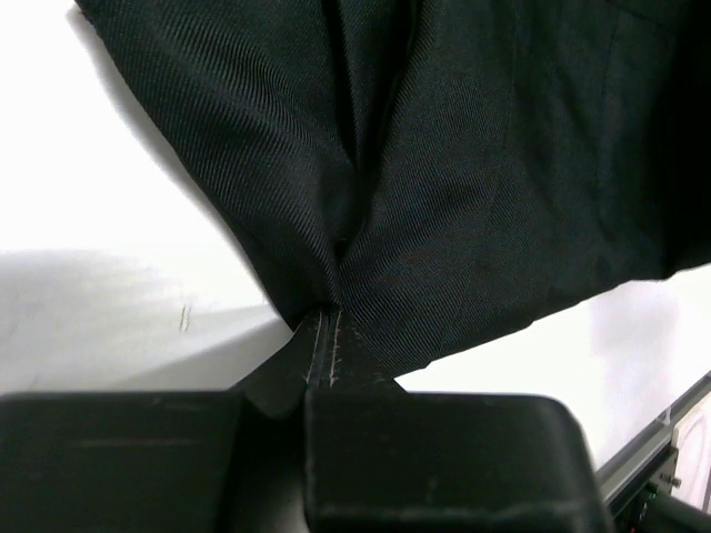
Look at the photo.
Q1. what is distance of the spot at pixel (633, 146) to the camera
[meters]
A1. 0.270

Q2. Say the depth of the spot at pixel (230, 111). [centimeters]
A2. 11.7

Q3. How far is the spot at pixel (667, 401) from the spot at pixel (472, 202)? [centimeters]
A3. 43.4

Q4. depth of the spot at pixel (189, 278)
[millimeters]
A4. 128

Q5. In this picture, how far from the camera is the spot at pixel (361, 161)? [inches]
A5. 6.0

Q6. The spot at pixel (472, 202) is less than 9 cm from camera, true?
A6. No

